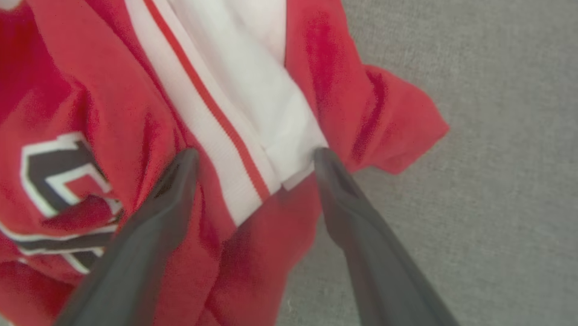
<question>Which one is closer up, the spot at 480,54 or the spot at 62,237? Return JSON.</question>
<answer>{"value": "spot at 62,237"}</answer>
<question>When you look at this photo, can you tell me which of the two, the spot at 249,110 or the spot at 356,39, is positioned farther away from the camera that took it? Return JSON.</question>
<answer>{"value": "spot at 356,39"}</answer>
<question>Looking at this photo, what's the depth of the spot at 241,132 in centimeters? Return JSON.</question>
<answer>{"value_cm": 10.2}</answer>
<question>Can you estimate how far the spot at 560,49 is from the spot at 62,237 in centimeters? Return JSON.</question>
<answer>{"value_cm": 25.4}</answer>
<question>Find the real distance, not the image one, between the spot at 356,39 and the spot at 480,54. In centimeters, please. Return JSON.</question>
<answer>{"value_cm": 6.8}</answer>
